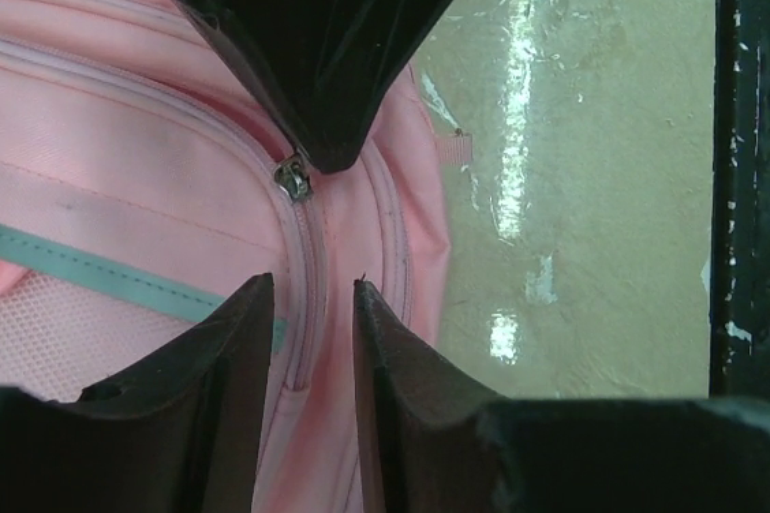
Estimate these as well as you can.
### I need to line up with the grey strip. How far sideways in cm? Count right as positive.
-6.3

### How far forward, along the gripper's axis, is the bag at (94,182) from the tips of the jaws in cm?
4.0

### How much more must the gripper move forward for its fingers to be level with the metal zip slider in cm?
3.6

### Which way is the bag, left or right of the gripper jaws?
left

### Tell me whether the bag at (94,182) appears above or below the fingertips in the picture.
above

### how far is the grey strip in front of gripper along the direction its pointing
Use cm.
1.4

